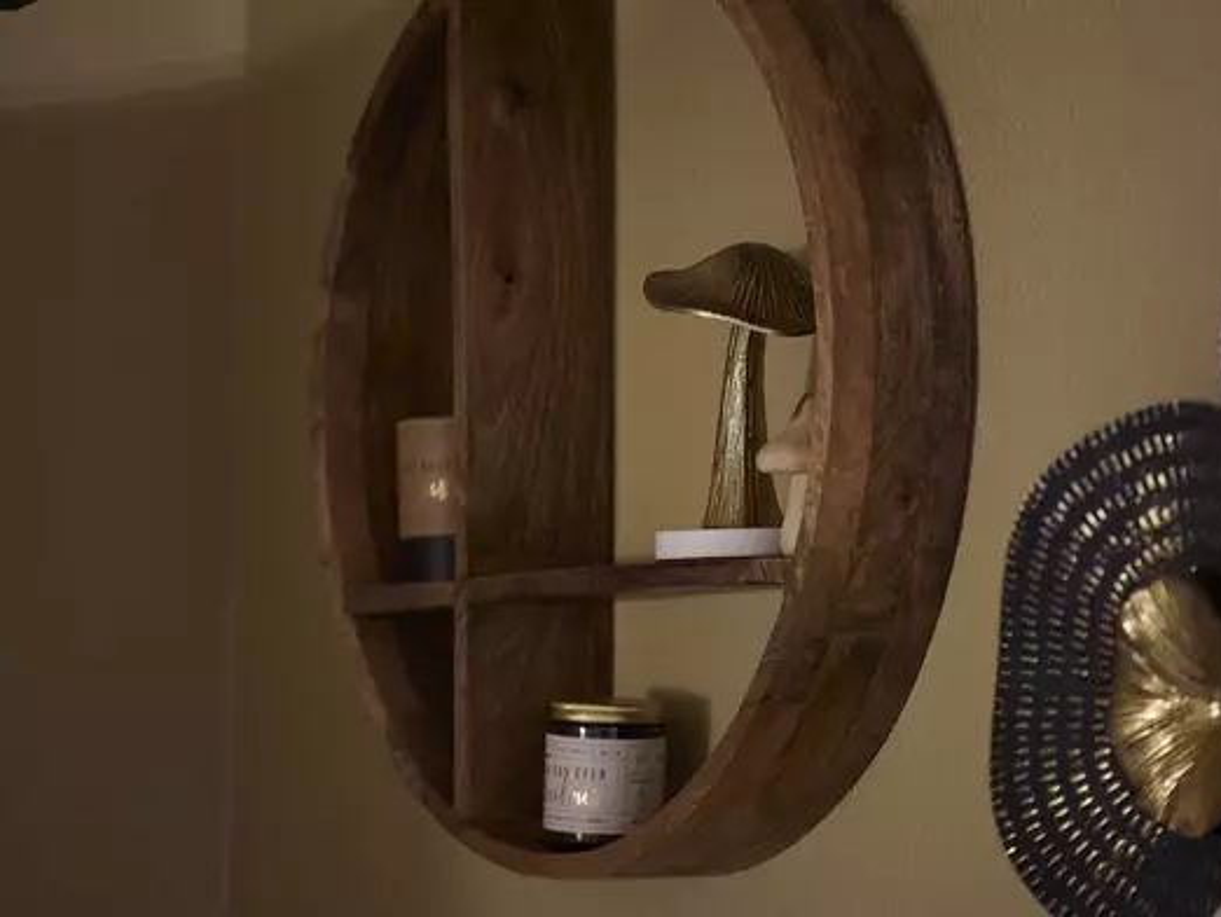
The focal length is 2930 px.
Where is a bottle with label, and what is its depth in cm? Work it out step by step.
Pixel: (426, 499)
Edge pixels: (426, 578), (429, 417)
Size in the image = sqrt((429 - 426)^2 + (578 - 417)^2) = 161 px
Physical size: about 11.5 cm
Depth = focal length * physical size / size in the image = 2930 * 11.5 / 161 = 209.3 cm
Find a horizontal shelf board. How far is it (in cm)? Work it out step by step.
Pixel: (576, 585)
Edge pixels: (352, 600), (787, 567)
Size in the image = sqrt((787 - 352)^2 + (600 - 567)^2) = 436 px
Physical size: about 27.4 cm
Depth = focal length * physical size / size in the image = 2930 * 27.4 / 436 = 184.1 cm
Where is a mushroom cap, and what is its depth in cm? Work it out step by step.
Pixel: (1182, 707)
Edge pixels: (1168, 578), (1196, 836)
Size in the image = sqrt((1196 - 1168)^2 + (836 - 578)^2) = 260 px
Physical size: about 13.3 cm
Depth = focal length * physical size / size in the image = 2930 * 13.3 / 260 = 149.9 cm
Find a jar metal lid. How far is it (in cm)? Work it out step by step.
Pixel: (609, 712)
Edge pixels: (550, 712), (663, 712)
Size in the image = 663 - 550 = 113 px
Physical size: about 7.3 cm
Depth = focal length * physical size / size in the image = 2930 * 7.3 / 113 = 189.3 cm
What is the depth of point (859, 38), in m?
1.75
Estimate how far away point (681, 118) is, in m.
1.97
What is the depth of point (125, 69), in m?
2.46
